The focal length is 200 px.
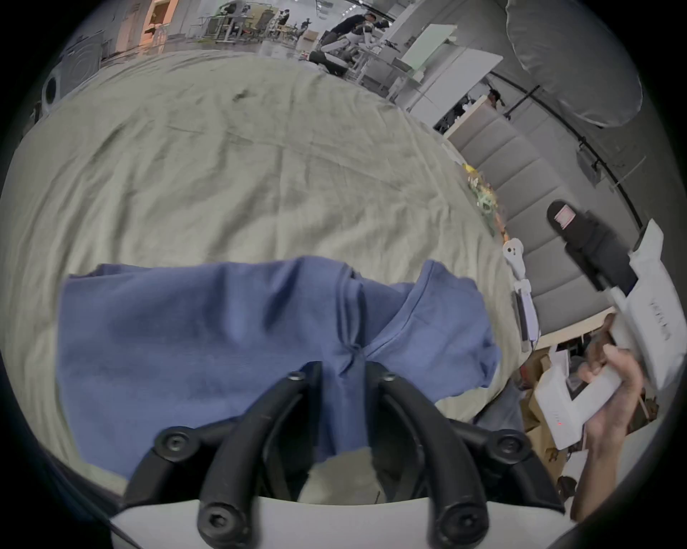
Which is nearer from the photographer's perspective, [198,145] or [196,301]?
[196,301]

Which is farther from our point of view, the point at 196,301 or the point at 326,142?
the point at 326,142

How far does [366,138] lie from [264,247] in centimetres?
33.8

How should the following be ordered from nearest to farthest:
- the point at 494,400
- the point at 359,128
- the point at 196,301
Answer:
the point at 196,301 < the point at 494,400 < the point at 359,128

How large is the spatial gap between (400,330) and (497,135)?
1.094 metres

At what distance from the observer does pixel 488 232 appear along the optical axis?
1.671 feet

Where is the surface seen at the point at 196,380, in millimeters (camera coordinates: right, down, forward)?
(-94, 68, 97)

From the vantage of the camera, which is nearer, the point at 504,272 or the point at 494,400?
the point at 494,400

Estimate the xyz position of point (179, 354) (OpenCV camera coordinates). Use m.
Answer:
(-0.106, 0.051, 0.097)

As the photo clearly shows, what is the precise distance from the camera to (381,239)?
0.237m

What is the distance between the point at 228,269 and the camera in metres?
0.122

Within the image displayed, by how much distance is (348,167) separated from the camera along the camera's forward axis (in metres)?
0.270

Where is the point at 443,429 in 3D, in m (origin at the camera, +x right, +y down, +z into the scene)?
(0.033, 0.051, 0.049)

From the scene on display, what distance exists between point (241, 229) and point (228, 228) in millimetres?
12

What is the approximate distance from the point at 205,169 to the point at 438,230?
34.9cm

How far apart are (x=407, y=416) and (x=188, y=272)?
0.140 m

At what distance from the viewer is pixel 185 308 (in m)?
0.103

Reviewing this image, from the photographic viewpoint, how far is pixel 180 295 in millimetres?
101

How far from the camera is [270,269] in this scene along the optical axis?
0.137 metres

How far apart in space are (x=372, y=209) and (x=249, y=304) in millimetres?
192

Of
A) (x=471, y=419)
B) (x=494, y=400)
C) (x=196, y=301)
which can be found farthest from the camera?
(x=494, y=400)

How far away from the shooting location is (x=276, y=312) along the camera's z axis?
13.2 centimetres

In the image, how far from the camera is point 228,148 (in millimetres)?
180
